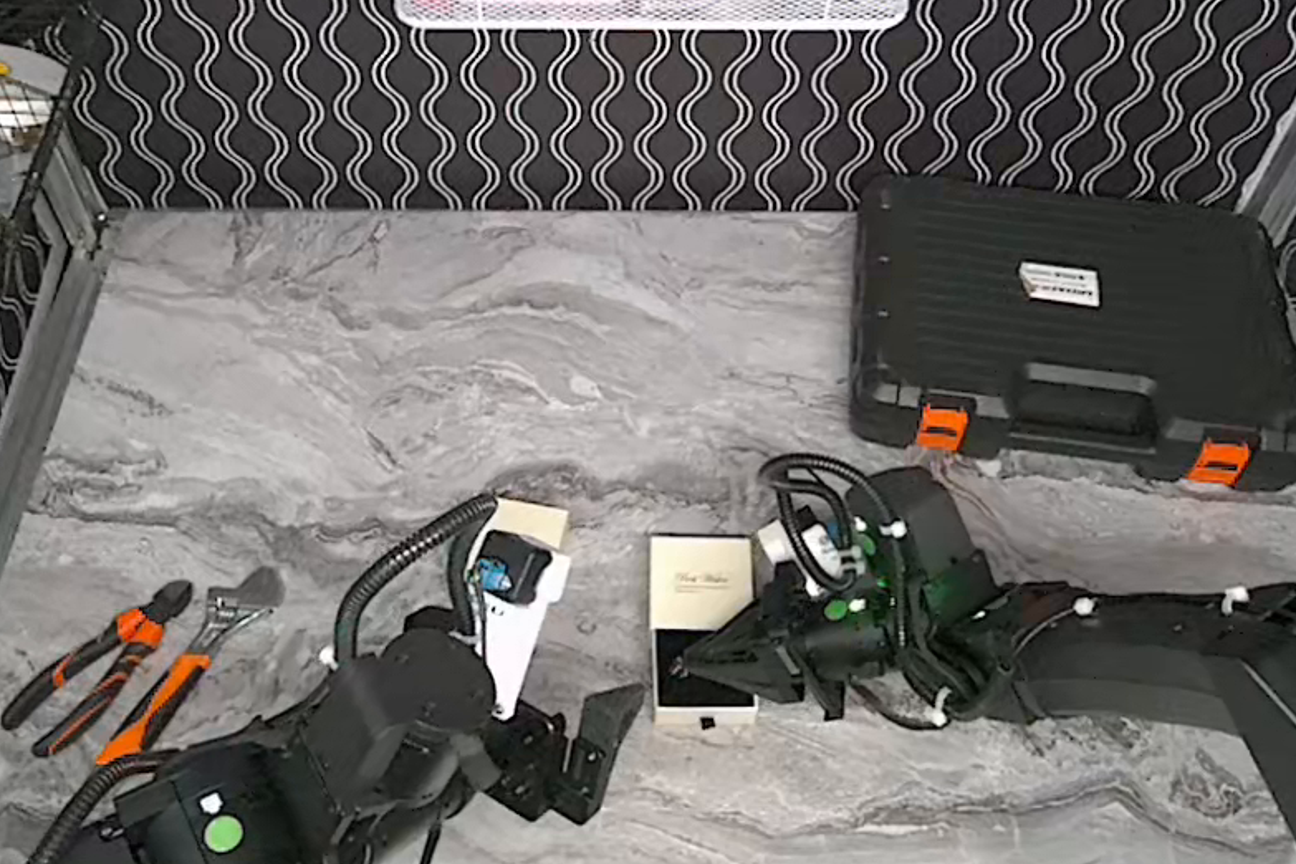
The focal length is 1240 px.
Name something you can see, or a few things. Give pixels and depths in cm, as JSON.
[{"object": "black plastic tool case", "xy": [987, 321], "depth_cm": 106.5}]
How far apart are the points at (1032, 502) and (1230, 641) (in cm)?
52.5
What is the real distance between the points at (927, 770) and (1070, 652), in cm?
29.4
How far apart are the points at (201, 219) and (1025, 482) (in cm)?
82.7
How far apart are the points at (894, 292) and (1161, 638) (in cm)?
55.1
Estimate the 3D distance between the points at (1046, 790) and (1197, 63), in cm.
66.5
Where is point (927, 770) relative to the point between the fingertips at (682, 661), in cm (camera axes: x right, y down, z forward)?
17.6, 8.0, 0.6
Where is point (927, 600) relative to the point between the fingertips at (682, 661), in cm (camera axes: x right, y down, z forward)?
14.1, -7.0, -13.2
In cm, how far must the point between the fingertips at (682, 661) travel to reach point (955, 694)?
22.3
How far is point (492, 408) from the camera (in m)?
1.08
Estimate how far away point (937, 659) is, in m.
0.73
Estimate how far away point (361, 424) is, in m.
1.08
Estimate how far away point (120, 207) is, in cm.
125.9
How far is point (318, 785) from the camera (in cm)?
55.2
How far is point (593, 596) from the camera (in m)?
0.97
